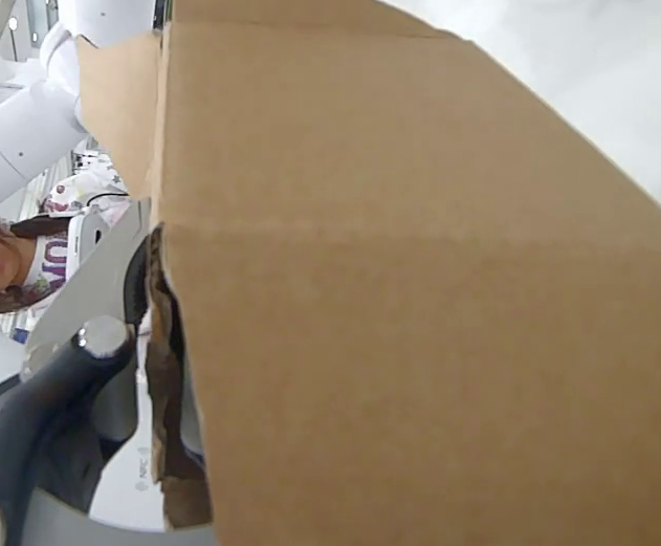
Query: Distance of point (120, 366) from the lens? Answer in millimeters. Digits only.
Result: 76
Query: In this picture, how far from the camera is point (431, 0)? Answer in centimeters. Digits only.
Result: 39.4
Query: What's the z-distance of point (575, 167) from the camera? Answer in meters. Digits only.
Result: 0.089
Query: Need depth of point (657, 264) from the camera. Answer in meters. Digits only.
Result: 0.078
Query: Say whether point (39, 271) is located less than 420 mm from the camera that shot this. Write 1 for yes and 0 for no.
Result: 0
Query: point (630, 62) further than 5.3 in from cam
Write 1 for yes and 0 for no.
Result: 1
